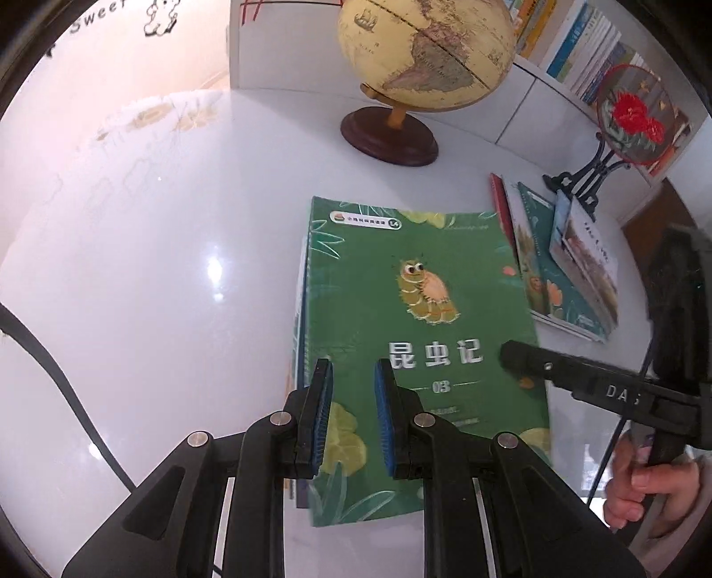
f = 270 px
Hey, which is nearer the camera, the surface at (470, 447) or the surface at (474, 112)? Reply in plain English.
Should be the surface at (470, 447).

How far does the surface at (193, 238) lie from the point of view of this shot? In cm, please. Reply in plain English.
Maybe 20.4 centimetres.

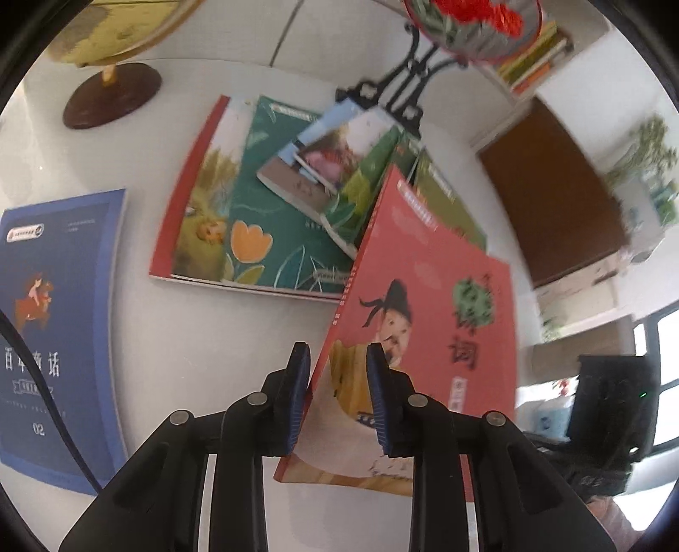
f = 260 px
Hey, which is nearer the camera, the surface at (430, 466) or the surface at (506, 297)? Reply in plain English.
Should be the surface at (430, 466).

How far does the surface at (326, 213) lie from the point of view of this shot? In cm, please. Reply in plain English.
Maybe 17.8 centimetres.

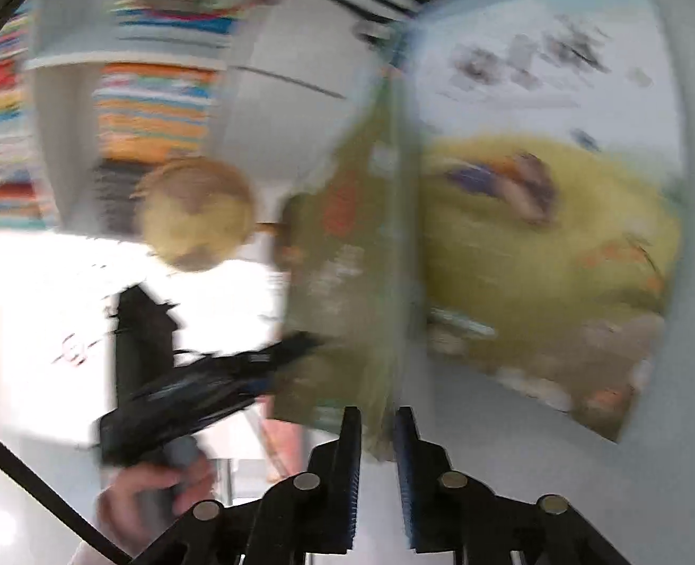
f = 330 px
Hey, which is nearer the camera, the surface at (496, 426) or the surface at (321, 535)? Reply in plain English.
Should be the surface at (321, 535).

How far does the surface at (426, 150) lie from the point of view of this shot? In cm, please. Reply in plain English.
Maybe 16.1 centimetres.

